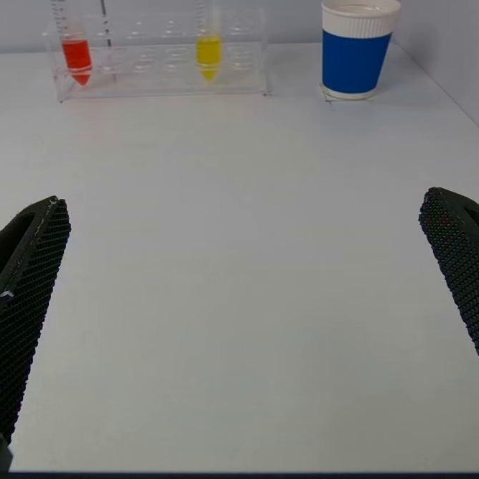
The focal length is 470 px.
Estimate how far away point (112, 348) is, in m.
0.26
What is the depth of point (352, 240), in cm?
32.6
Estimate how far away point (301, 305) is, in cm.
28.2
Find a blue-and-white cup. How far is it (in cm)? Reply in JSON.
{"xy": [360, 14], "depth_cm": 44.3}
